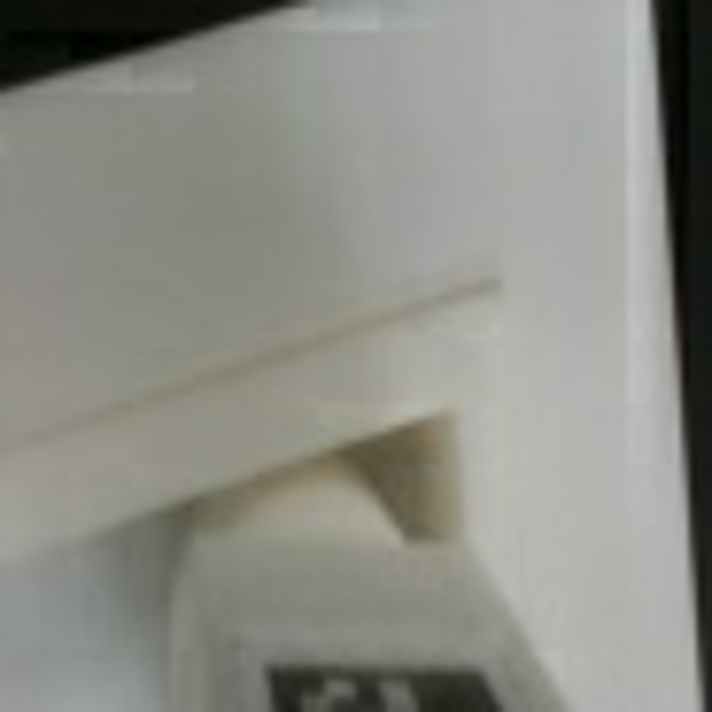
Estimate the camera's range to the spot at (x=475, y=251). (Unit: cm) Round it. approximately 14 cm
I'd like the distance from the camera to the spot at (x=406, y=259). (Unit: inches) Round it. approximately 5 in
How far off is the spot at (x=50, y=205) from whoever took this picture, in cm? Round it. approximately 13 cm
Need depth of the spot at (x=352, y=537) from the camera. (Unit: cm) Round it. approximately 14 cm
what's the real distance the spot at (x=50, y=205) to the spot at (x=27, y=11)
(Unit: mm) approximately 30 mm
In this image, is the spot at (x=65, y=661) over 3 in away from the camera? yes
